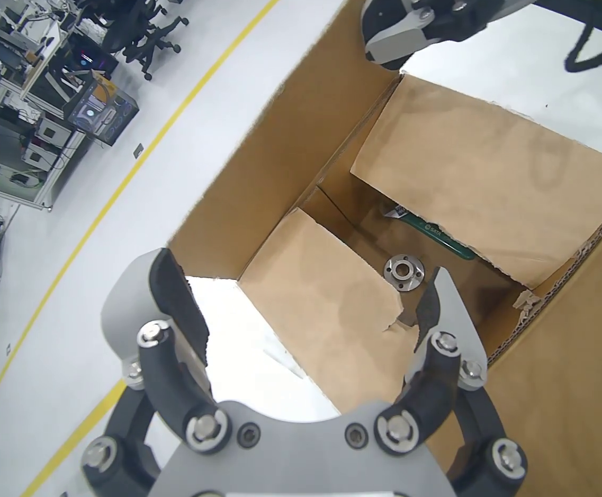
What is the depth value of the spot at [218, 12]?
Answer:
About 219.4 cm from the camera.
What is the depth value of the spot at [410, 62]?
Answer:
About 46.2 cm from the camera.
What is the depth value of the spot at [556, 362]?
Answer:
About 14.6 cm from the camera.
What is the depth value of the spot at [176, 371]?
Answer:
About 7.0 cm from the camera.
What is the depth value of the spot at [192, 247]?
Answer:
About 23.4 cm from the camera.
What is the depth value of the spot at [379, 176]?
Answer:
About 29.7 cm from the camera.
